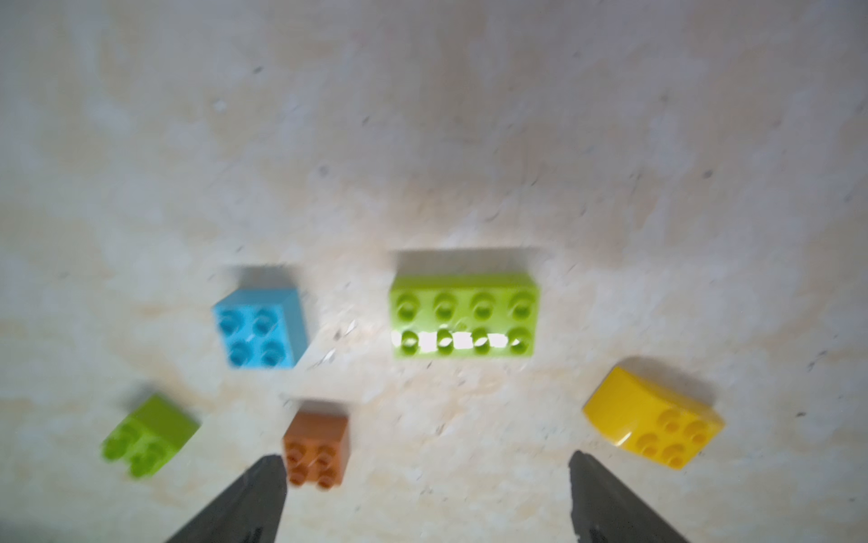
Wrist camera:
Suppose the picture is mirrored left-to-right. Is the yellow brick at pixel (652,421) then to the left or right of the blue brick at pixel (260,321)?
Left
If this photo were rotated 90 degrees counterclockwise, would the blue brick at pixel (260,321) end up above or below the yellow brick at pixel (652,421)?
Below
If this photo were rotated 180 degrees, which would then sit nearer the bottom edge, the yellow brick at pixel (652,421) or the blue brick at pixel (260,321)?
The blue brick
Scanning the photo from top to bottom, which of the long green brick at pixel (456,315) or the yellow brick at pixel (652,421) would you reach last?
The yellow brick
